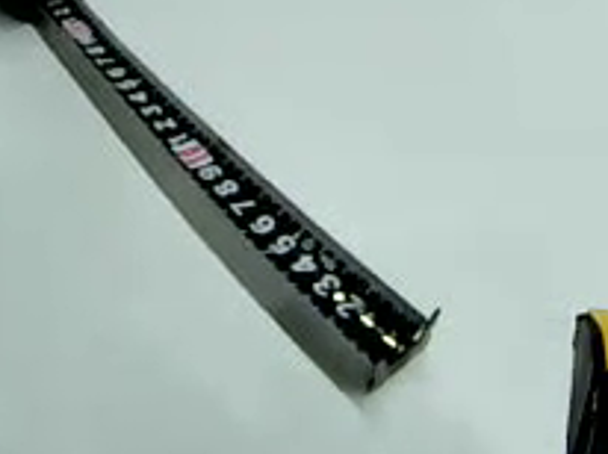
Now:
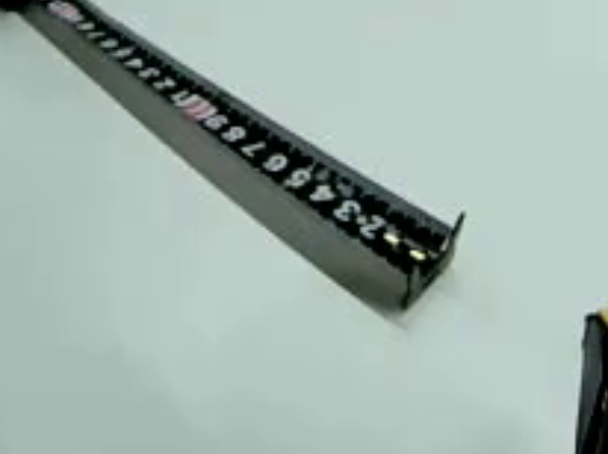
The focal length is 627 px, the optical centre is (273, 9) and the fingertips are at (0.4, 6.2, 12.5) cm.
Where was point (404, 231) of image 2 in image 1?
[379, 315]
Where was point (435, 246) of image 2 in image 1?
[407, 335]
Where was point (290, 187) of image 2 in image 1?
[273, 253]
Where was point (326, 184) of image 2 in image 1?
[309, 254]
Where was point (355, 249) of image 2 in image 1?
[327, 328]
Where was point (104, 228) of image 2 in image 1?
[90, 267]
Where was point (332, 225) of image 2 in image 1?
[308, 300]
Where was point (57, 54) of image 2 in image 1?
[65, 75]
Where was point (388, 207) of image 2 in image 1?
[367, 288]
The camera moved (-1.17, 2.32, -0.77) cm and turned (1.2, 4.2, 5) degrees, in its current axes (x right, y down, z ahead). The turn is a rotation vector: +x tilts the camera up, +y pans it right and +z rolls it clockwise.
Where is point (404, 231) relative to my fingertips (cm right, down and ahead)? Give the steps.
In image 1: (379, 315)
Lens distortion: too large to triangulate
Estimated depth ≈ 16.9 cm
Right of the camera ≈ 3.7 cm
Down from the camera ≈ 6.4 cm
From the fingertips = (right, down, depth) - fingertips = (3.7, 6.4, 16.9) - (0.4, 6.2, 12.5) = (3.3, 0.2, 4.4) cm
Between the fingers? no
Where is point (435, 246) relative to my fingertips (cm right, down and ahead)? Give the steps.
In image 1: (407, 335)
Lens distortion: too large to triangulate
Estimated depth ≈ 16.3 cm
Right of the camera ≈ 4.5 cm
Down from the camera ≈ 6.7 cm
From the fingertips = (right, down, depth) - fingertips = (4.5, 6.7, 16.3) - (0.4, 6.2, 12.5) = (4.1, 0.5, 3.8) cm
Between the fingers? no
